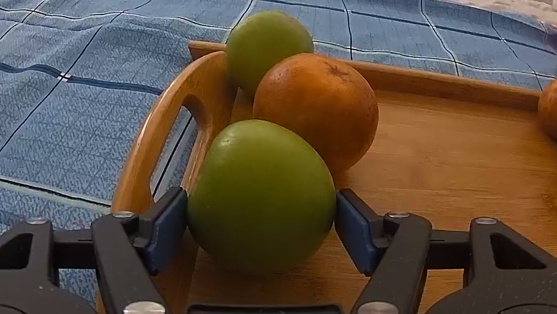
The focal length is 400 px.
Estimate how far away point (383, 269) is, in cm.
7.5
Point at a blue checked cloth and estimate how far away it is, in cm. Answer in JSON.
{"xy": [14, 113], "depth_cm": 23.2}
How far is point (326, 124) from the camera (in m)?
0.181
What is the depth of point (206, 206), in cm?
12.8
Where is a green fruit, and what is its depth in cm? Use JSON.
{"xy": [260, 200], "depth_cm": 12.4}
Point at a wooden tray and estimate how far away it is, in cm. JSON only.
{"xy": [459, 150], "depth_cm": 24.2}
